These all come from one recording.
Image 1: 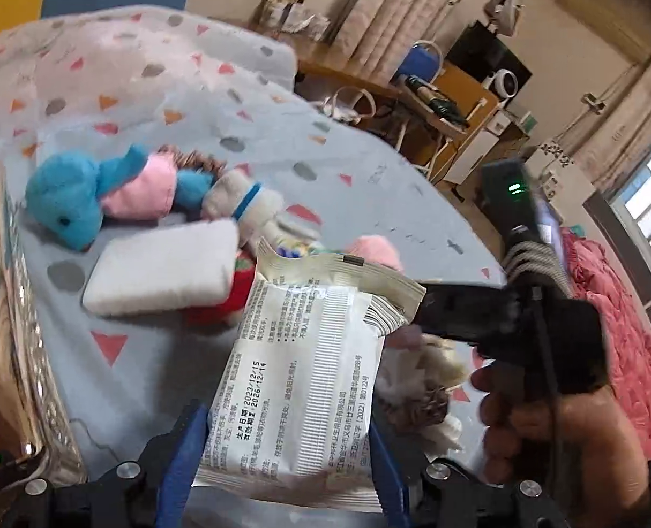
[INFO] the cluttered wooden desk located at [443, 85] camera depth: 173cm
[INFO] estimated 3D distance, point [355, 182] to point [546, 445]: 40cm
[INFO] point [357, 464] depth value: 10cm
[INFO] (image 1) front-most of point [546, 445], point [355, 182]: point [546, 445]
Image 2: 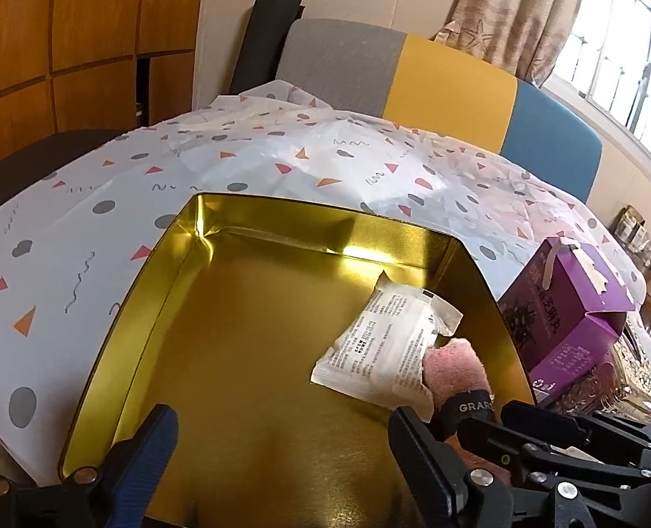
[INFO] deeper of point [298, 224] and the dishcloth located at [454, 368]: point [298, 224]
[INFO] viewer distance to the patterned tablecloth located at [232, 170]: 45cm
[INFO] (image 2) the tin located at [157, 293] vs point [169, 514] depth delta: 10cm
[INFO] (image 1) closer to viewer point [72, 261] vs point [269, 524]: point [269, 524]
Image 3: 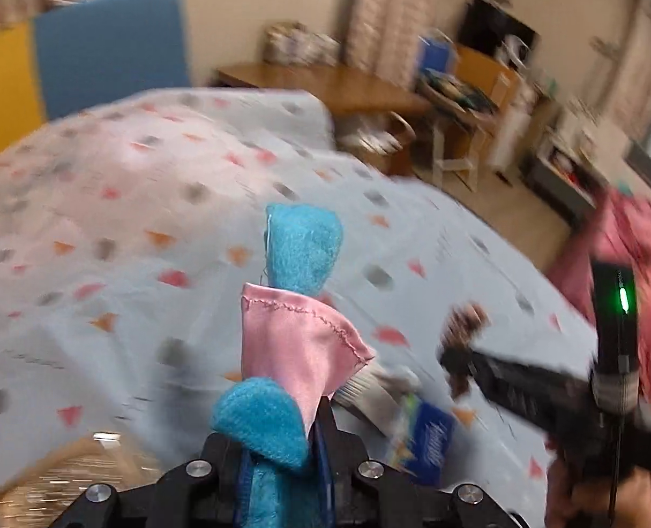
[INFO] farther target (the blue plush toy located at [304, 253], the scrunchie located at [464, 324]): the scrunchie
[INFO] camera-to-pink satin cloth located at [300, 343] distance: 11cm
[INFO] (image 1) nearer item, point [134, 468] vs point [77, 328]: point [134, 468]
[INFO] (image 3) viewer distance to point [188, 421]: 24cm
